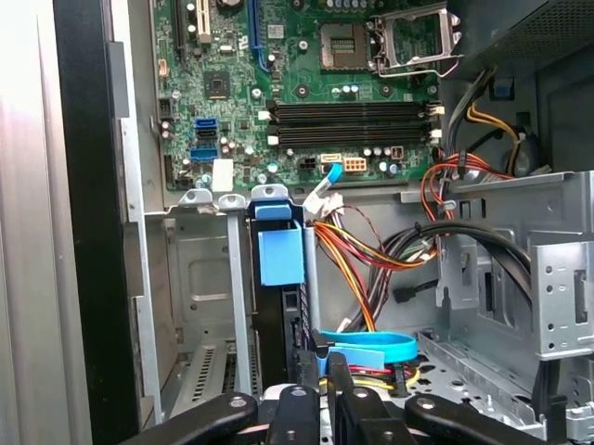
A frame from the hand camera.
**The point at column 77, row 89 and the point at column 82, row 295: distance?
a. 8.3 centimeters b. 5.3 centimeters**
a. 8.3 centimeters

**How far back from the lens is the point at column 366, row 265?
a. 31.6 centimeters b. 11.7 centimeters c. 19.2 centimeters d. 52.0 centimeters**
a. 31.6 centimeters

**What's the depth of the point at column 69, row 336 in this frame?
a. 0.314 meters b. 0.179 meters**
a. 0.314 meters

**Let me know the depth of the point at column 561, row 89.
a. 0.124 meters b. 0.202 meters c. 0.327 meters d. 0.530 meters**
c. 0.327 meters

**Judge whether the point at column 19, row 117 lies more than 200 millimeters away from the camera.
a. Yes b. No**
a. Yes

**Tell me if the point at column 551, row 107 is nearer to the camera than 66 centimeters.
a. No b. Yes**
b. Yes

